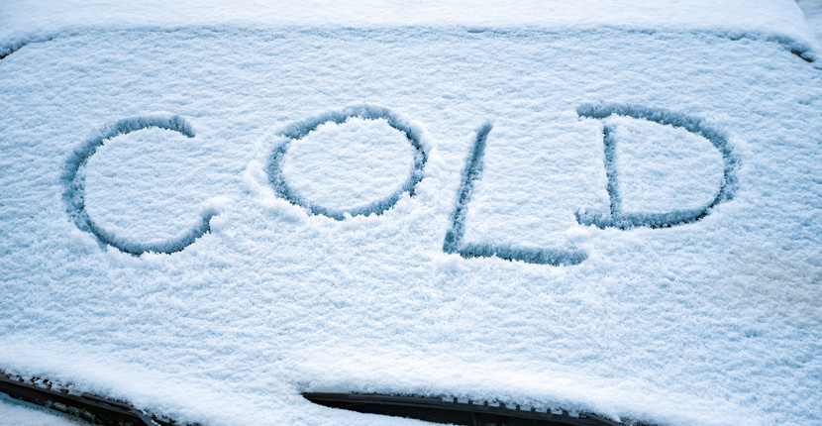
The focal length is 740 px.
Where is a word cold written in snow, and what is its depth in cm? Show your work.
Pixel: (414, 174)
Endpoints: (62, 179), (736, 179)
Size in the image = 736 - 62 = 674 px
Actual size: about 95.0 cm
Depth = focal length * actual size / size in the image = 740 * 95.0 / 674 = 104.3 cm
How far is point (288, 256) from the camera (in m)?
0.974
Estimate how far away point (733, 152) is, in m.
1.047
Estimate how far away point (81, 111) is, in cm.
113.4
